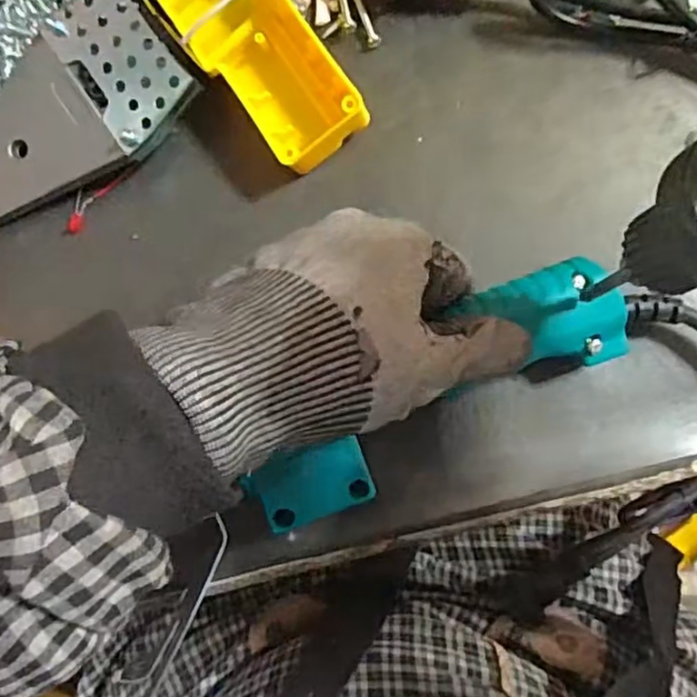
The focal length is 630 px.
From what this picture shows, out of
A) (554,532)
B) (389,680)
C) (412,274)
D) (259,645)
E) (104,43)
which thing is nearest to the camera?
(412,274)

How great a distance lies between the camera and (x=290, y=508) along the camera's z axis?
22.8cm

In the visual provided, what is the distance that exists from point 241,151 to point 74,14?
9.2 cm

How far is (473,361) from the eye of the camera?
21.3 cm

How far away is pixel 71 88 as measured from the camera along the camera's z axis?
283mm

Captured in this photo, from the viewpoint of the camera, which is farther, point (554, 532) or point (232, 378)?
point (554, 532)

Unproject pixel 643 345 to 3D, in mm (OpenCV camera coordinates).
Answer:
(124, -1, 273)

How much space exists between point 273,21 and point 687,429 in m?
0.25

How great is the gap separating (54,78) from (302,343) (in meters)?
0.20

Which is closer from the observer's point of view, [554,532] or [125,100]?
[125,100]

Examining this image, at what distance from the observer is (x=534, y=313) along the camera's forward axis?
0.24 meters

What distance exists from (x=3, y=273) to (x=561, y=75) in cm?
27.8

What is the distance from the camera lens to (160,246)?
11.85 inches

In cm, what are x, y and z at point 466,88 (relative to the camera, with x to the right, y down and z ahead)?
(5.4, -11.9, 29.6)

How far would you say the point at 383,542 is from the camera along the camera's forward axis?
11.06 inches

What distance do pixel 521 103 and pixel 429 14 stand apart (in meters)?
0.06

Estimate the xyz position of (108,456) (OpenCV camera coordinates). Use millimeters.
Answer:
(-59, 27, 154)

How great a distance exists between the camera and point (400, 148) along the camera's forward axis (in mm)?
292

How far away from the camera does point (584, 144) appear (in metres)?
0.29

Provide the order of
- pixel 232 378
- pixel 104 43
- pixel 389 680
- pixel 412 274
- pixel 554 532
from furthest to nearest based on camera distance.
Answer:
pixel 554 532 → pixel 389 680 → pixel 104 43 → pixel 412 274 → pixel 232 378

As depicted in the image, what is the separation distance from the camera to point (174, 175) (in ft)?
0.99

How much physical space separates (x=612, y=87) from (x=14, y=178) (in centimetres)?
27.5
